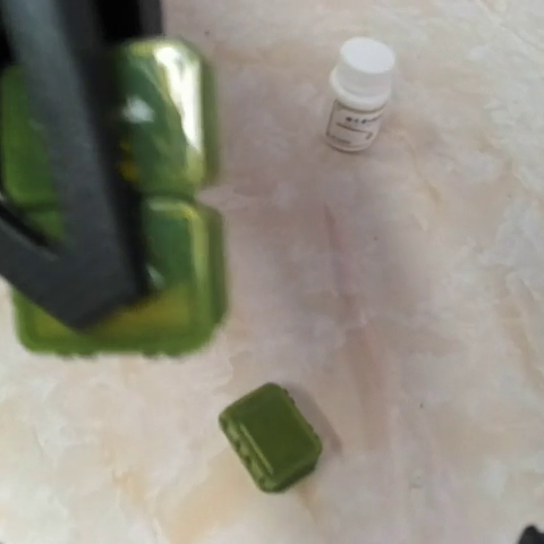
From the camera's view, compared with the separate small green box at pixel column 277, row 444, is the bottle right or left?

right

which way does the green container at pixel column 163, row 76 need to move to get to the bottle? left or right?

right

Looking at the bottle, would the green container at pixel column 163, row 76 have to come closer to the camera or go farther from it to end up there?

farther

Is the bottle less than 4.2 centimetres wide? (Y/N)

Y.

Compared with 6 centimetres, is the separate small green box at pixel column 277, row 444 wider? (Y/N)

N.

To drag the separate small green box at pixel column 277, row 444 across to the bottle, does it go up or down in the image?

up

